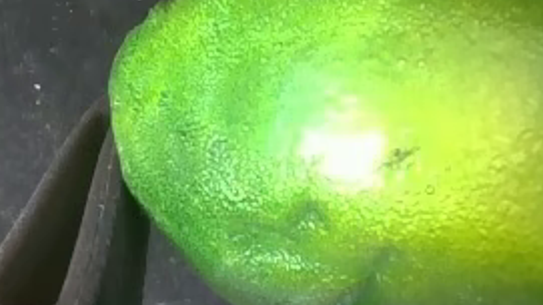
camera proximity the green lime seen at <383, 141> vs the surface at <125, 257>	The green lime seen at <383, 141>.
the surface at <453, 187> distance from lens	77 millimetres.
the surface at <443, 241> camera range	78 millimetres.
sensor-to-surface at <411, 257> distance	79 millimetres.
